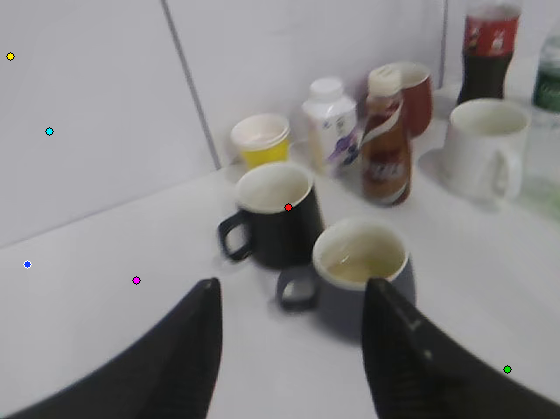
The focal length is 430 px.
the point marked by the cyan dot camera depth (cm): 51
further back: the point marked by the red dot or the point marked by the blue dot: point marked by the blue dot
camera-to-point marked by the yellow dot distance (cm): 46
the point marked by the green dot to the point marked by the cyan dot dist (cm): 53
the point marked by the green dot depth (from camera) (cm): 34
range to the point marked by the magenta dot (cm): 48
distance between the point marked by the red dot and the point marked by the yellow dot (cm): 33
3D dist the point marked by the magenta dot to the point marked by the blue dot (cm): 16
